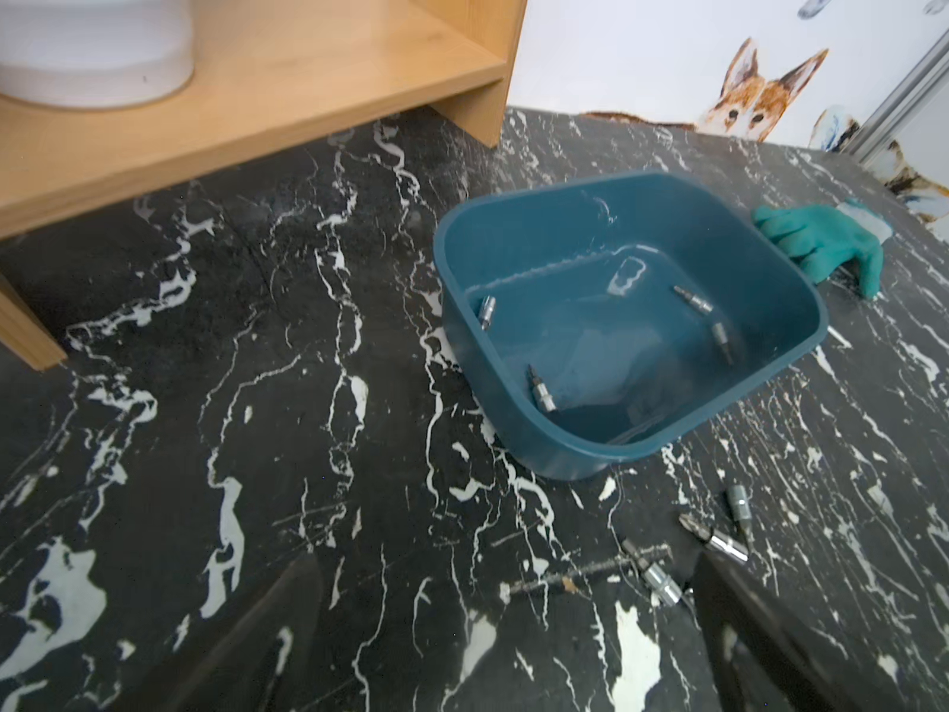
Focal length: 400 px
**Question:** On which side should I place a label so it sits over the white flowerpot, left or right?
**Answer:** left

**Question:** Swiping the white flowerpot toward the gripper: left or right, from the camera's view?
**Answer:** right

